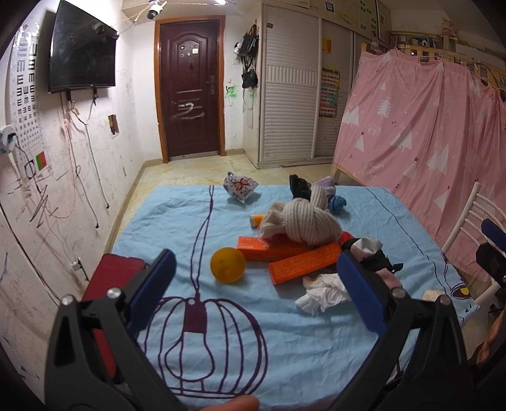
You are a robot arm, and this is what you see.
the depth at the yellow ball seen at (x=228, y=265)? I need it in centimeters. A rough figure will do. Roughly 20 centimeters from the viewpoint.
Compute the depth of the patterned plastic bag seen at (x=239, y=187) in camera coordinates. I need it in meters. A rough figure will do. 0.36 meters or so.
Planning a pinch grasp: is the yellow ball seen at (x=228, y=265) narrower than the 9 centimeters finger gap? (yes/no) yes
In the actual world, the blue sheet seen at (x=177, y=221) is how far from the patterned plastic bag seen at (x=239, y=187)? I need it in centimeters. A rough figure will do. Looks like 13 centimeters.
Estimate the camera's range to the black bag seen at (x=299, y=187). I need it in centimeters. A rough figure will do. Depth: 34 centimeters.
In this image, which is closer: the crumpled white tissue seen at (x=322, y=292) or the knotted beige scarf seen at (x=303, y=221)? The nearer one is the crumpled white tissue.
